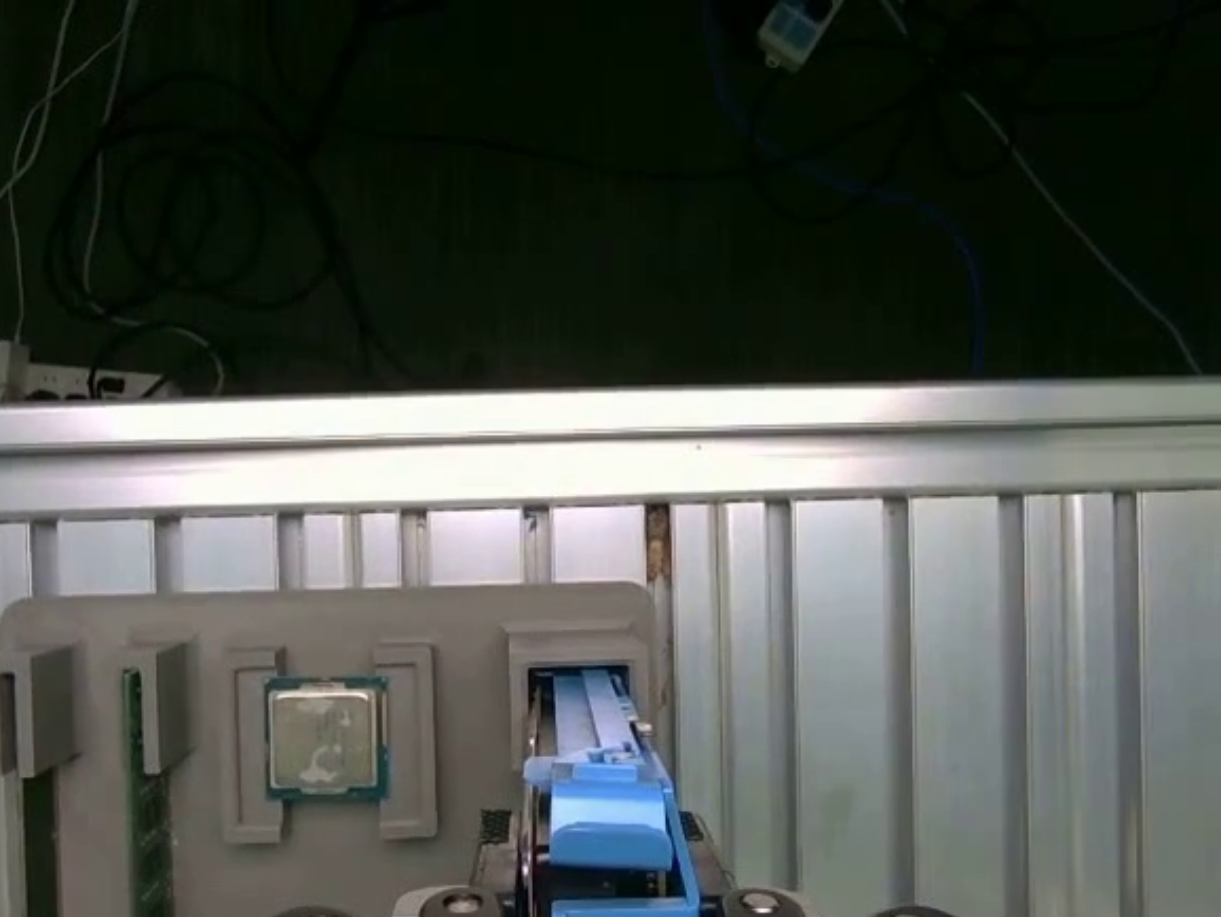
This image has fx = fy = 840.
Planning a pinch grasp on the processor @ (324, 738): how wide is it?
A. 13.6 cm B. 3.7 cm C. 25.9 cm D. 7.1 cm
B
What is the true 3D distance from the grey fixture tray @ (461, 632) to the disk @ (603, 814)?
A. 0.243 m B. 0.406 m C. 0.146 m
C
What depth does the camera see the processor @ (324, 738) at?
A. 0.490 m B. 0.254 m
B
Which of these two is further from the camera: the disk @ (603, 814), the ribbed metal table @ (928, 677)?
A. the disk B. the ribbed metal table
B
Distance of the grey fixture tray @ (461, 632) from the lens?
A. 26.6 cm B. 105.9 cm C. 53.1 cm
A
